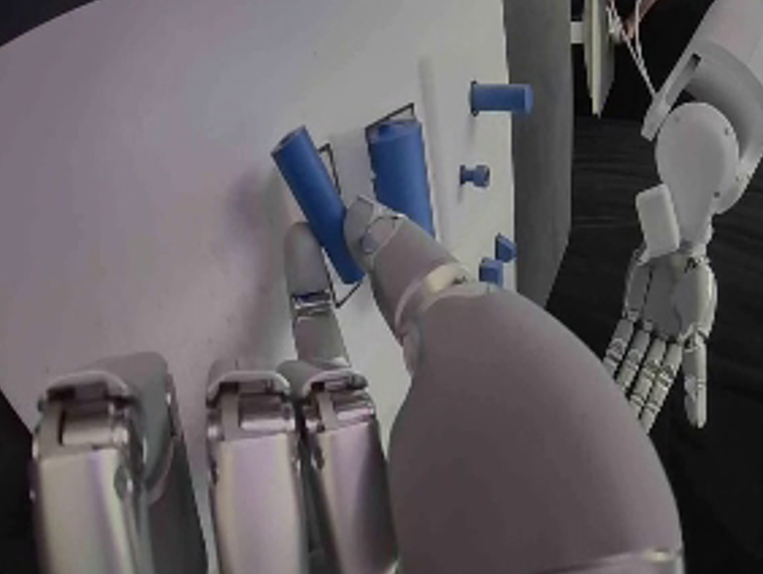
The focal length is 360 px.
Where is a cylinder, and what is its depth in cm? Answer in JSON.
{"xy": [399, 158], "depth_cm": 15.4}
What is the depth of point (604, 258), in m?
1.340
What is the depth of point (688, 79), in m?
0.261
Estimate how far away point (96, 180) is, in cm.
8.0
